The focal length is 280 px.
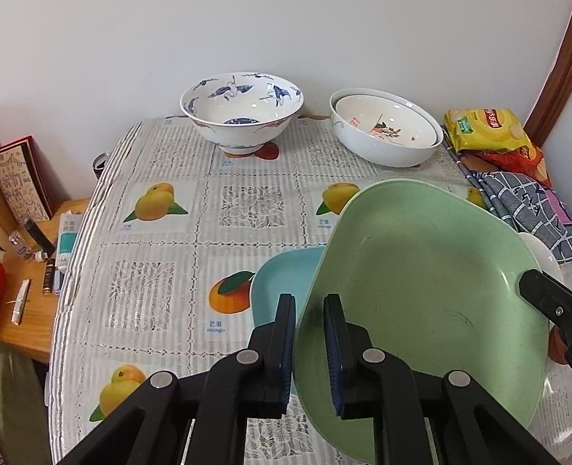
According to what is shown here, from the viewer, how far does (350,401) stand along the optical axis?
63 millimetres

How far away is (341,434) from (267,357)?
0.187ft

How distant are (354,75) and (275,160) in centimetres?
24.2

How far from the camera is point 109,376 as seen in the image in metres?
0.206

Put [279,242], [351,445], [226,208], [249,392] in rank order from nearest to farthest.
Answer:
[249,392] → [351,445] → [279,242] → [226,208]

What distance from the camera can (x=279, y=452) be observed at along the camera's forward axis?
0.185m

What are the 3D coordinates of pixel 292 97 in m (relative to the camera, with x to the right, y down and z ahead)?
(0.007, -0.210, 0.400)

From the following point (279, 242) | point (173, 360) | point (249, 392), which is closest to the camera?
point (249, 392)

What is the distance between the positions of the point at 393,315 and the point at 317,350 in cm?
4.8

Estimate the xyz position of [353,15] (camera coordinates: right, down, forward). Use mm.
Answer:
(108, -373, 364)

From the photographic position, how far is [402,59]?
429mm

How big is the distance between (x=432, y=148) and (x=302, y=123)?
0.767ft

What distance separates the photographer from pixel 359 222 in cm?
14.1

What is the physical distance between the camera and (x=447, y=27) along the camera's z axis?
0.365m

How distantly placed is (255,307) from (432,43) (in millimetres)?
552

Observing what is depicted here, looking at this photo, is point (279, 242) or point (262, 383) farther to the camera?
point (279, 242)

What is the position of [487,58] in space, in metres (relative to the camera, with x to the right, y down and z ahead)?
(0.432, -0.386, 0.404)

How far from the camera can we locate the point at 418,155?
1.206ft

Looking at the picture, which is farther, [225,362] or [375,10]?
[375,10]

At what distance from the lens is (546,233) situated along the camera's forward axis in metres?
0.282

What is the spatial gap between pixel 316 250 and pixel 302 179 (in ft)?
0.466

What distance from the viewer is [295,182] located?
14.94 inches

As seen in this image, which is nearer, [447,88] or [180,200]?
[180,200]
